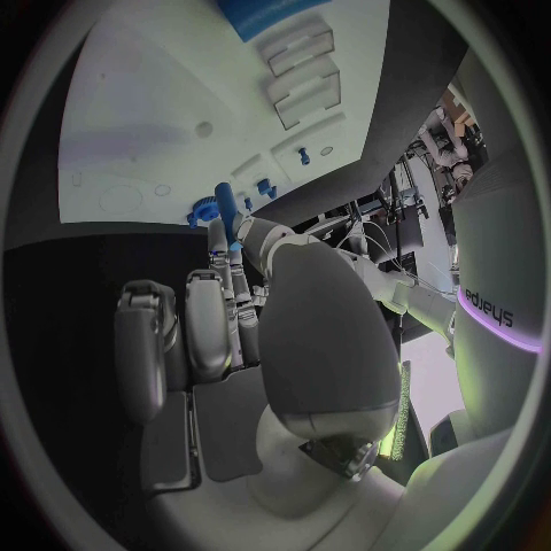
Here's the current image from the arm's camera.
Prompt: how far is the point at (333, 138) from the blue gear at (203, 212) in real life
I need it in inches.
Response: Around 9.6 in, point to point.

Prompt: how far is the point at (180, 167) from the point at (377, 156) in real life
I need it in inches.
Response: Around 16.5 in, point to point.

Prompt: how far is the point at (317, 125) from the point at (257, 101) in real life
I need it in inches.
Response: Around 3.6 in, point to point.

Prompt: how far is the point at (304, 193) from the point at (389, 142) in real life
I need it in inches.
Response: Around 9.7 in, point to point.

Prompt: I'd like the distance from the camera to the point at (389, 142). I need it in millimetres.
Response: Depth: 234 mm.

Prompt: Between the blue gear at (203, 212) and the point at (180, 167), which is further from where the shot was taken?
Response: It would be the blue gear at (203, 212).

